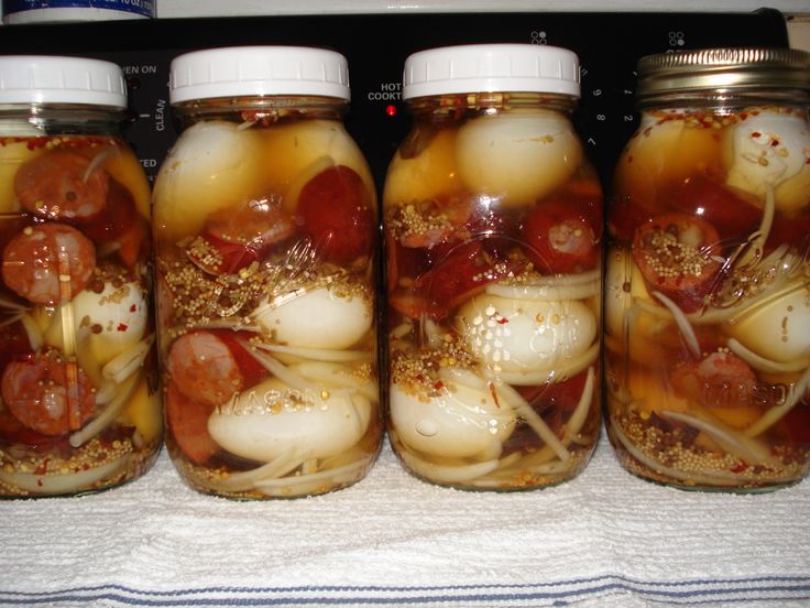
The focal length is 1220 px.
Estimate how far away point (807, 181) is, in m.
0.479
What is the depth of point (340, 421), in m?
0.490
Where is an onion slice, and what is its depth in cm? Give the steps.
Pixel: (728, 438)
Endpoints: (663, 410), (777, 463)
Size in the image = √((777 − 663)² + (463 − 410)²) = 126 px
Actual size ≈ 5.0 cm
Distance = focal length × actual size ÷ size in the image = 1220 × 5.0 ÷ 126 = 48.4 cm
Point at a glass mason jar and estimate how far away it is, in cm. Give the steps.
Pixel: (265, 278)
Endpoints: (259, 50), (275, 496)
Size in the image = √((275 − 259)² + (496 − 50)²) = 446 px
Actual size ≈ 17.6 cm
Distance = focal length × actual size ÷ size in the image = 1220 × 17.6 ÷ 446 = 48.1 cm
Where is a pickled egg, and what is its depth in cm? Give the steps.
Pixel: (289, 422)
Endpoints: (208, 425), (370, 418)
Size in the image = √((370 − 208)² + (425 − 418)²) = 162 px
Actual size ≈ 6.4 cm
Distance = focal length × actual size ÷ size in the image = 1220 × 6.4 ÷ 162 = 48.2 cm
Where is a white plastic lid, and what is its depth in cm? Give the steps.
Pixel: (259, 73)
Endpoints: (171, 75), (347, 71)
Size in the image = √((347 − 171)² + (75 − 71)²) = 176 px
Actual size ≈ 6.8 cm
Distance = focal length × actual size ÷ size in the image = 1220 × 6.8 ÷ 176 = 47.1 cm
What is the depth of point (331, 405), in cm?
48.9
